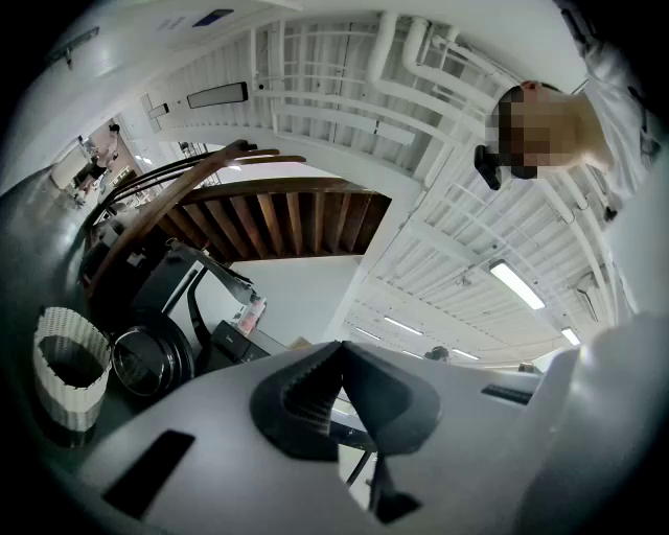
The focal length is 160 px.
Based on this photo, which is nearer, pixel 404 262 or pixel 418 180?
pixel 418 180

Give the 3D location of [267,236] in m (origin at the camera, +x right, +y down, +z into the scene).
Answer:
(-0.912, -0.403, 1.928)

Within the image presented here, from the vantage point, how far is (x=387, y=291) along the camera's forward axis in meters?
3.100

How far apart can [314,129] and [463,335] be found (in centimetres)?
495.7

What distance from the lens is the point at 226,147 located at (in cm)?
128.7

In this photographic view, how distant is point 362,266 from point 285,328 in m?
1.476

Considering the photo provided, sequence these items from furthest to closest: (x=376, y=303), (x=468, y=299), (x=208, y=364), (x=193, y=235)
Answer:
1. (x=376, y=303)
2. (x=468, y=299)
3. (x=193, y=235)
4. (x=208, y=364)

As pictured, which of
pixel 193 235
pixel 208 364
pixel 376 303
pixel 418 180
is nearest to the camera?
pixel 208 364

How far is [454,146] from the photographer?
72.4 cm

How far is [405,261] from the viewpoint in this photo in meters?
2.285

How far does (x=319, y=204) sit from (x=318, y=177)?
269 millimetres

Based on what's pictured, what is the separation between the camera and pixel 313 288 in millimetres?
2185

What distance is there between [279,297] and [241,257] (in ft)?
2.758

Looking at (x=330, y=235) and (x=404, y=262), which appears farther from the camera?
(x=404, y=262)

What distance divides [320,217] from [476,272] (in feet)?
6.387

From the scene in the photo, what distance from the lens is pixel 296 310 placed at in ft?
6.609

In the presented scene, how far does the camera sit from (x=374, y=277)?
3.014m

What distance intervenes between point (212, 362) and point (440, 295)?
3.091 metres

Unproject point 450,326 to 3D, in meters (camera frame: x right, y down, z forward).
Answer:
(2.623, 1.376, 3.071)

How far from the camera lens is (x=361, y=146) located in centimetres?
127.6

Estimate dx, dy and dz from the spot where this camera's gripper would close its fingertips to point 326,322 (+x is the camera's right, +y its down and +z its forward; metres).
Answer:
(-0.149, 0.690, 1.944)

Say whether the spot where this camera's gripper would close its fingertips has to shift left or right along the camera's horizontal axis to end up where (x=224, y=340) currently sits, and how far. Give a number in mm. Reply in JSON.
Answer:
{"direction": "left", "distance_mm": 535}

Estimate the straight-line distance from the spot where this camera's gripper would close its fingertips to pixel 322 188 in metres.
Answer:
1.409

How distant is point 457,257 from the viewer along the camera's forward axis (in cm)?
150.3

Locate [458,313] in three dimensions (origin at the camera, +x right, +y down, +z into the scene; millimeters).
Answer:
(2443, 940, 2642)

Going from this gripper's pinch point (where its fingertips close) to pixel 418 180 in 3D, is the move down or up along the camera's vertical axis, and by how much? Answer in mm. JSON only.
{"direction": "up", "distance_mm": 768}

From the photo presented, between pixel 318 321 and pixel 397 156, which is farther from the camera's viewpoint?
pixel 318 321
